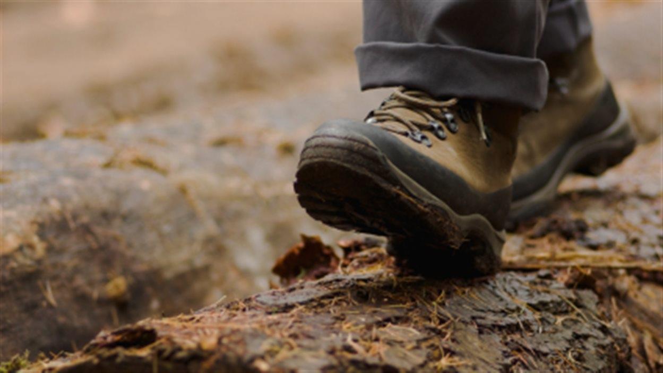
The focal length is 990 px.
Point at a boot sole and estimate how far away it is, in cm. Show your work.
Location: (392, 208)
Edge pixels: (300, 158), (497, 268)
Span in pixels = √((497 - 300)² + (268 - 158)²) = 226 px
Actual span ≈ 20.4 cm
Depth = focal length · actual span / span in pixels = 990 · 20.4 / 226 = 89.4 cm
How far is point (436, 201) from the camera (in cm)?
91.4
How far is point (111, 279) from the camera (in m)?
1.23
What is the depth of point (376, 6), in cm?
104.4
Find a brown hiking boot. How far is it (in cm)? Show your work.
Location: (418, 179)
Edge pixels: (300, 163), (509, 191)
Span in pixels = √((509 - 300)² + (191 - 163)²) = 211 px
Actual span ≈ 19.9 cm
Depth = focal length · actual span / span in pixels = 990 · 19.9 / 211 = 93.4 cm
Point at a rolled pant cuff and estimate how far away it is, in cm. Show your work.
Location: (454, 72)
Edge pixels: (357, 59), (547, 84)
Span in pixels = √((547 - 357)² + (84 - 59)²) = 192 px
Actual span ≈ 19.3 cm
Depth = focal length · actual span / span in pixels = 990 · 19.3 / 192 = 99.5 cm
